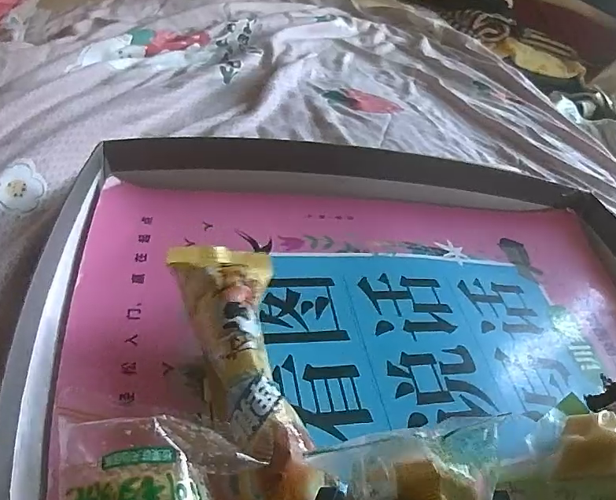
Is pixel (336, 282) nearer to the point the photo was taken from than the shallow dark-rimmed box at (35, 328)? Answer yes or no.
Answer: no
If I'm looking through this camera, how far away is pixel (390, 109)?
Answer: 43.1 cm
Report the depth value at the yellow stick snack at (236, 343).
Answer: 13.9 cm
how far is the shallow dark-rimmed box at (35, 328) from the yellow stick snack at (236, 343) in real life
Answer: 7.4 cm
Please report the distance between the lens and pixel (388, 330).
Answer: 19.4 cm
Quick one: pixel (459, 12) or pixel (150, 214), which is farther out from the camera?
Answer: pixel (459, 12)
